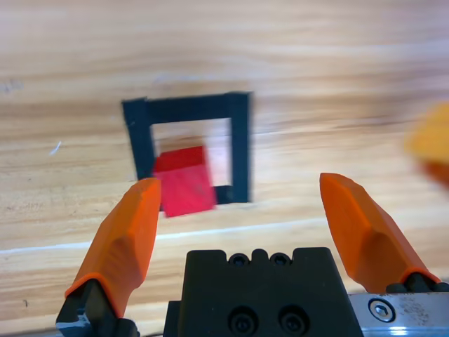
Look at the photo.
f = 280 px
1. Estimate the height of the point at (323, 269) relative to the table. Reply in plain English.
Measured up from the table, the point at (323, 269) is at 0.169 m.
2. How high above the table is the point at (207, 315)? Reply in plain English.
Measured up from the table, the point at (207, 315) is at 0.178 m.
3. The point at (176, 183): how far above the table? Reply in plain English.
The point at (176, 183) is 0.043 m above the table.
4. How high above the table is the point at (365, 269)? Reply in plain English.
The point at (365, 269) is 0.150 m above the table.
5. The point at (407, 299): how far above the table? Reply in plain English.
The point at (407, 299) is 0.177 m above the table.
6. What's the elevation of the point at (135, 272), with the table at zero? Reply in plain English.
Measured up from the table, the point at (135, 272) is at 0.142 m.
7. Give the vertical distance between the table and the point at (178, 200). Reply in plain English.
The point at (178, 200) is 0.043 m above the table.
